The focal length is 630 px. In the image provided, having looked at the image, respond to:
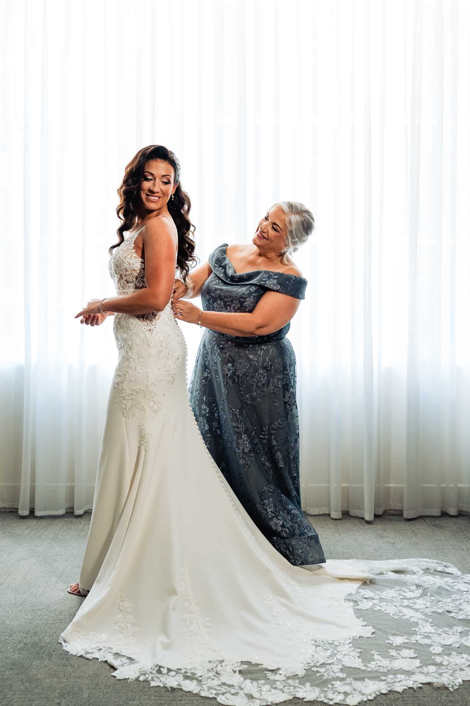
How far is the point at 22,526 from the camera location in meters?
3.48

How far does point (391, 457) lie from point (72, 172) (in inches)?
99.3

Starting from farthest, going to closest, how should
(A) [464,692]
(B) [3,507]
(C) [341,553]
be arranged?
(B) [3,507] → (C) [341,553] → (A) [464,692]

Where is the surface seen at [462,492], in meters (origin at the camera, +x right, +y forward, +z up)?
(1.37, 3.82, -0.85)

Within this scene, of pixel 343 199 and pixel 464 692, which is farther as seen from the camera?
pixel 343 199

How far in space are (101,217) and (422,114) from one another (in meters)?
1.96

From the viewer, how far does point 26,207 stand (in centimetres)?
358

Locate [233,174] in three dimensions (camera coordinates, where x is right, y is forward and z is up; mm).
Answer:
(-6, 3639, 1028)

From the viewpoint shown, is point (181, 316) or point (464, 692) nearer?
point (464, 692)

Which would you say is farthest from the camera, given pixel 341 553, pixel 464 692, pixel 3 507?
pixel 3 507

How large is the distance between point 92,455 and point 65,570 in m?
0.92

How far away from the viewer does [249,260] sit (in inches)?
111

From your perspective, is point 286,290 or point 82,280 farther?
point 82,280

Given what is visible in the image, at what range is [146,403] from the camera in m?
2.35

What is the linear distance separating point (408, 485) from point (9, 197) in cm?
287

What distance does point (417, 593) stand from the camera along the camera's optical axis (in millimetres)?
2557

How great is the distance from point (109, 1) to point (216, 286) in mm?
1939

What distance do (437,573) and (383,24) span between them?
295cm

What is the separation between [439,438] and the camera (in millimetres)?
3783

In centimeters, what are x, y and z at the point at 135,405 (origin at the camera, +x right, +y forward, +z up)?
(-37, 236, -20)

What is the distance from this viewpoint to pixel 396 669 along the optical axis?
200cm

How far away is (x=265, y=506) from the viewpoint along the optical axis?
8.93 ft

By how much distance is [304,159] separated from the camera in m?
3.68
